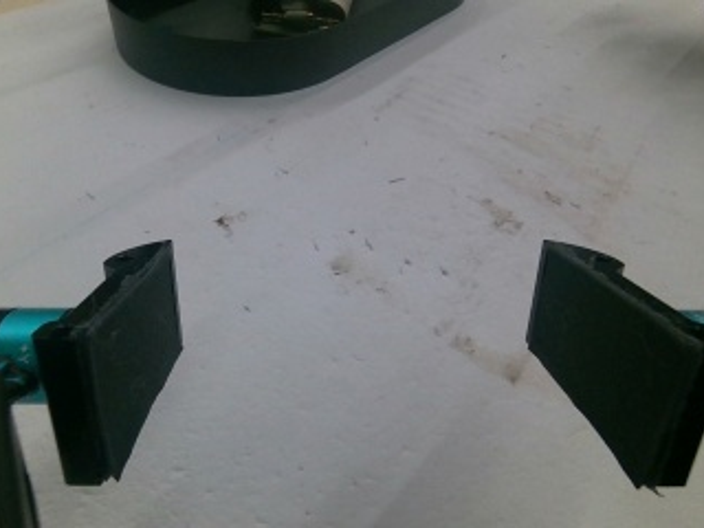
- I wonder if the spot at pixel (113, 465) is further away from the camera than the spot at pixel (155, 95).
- No
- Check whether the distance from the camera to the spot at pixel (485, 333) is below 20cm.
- Yes
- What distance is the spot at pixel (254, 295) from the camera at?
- 16.6cm or so.
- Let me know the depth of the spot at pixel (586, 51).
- About 33.6cm.
